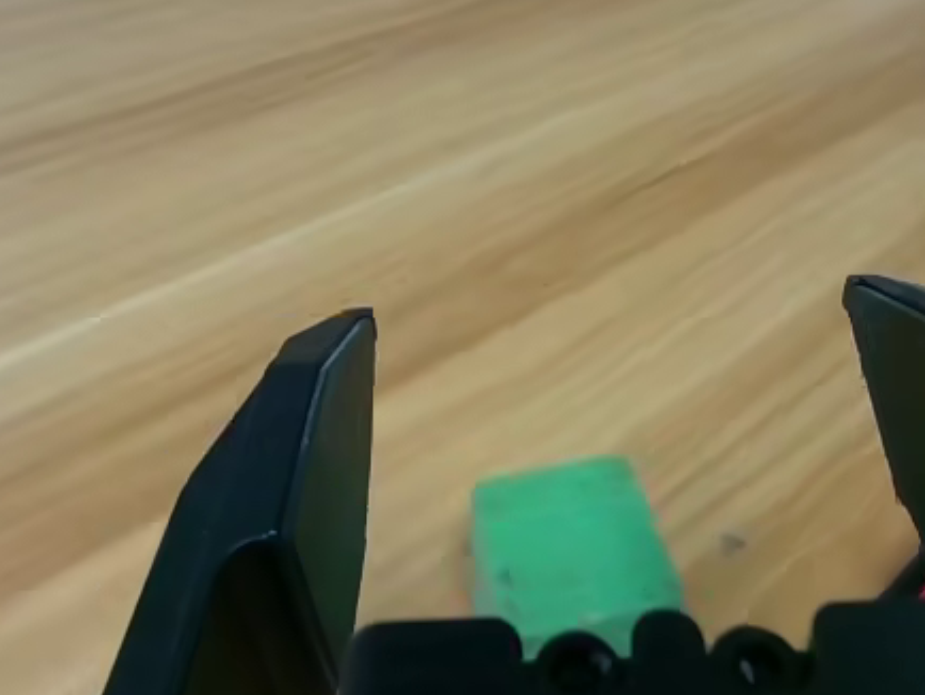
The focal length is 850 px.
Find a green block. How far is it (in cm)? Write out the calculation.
Position in the image: (568, 555)
Endpoints: (474, 582), (662, 545)
Size in pixels = sqrt((662 - 474)^2 + (582 - 545)^2) = 192 px
Physical size: about 4.3 cm
Depth = focal length * physical size / size in pixels = 850 * 4.3 / 192 = 19.0 cm
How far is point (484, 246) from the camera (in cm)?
31.4
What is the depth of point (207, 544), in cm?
7.5
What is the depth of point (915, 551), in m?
0.232
